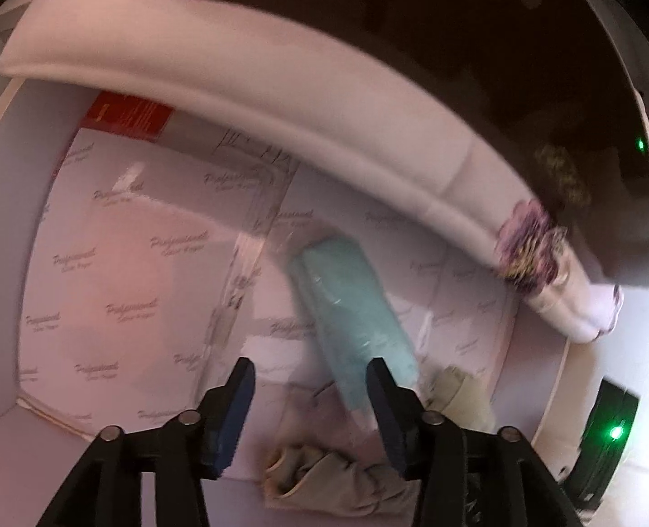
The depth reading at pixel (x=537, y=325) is 23 centimetres.
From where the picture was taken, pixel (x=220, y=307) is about 15 centimetres away.
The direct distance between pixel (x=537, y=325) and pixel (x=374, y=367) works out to 24 centimetres.
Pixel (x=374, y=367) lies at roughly 10 centimetres from the camera.
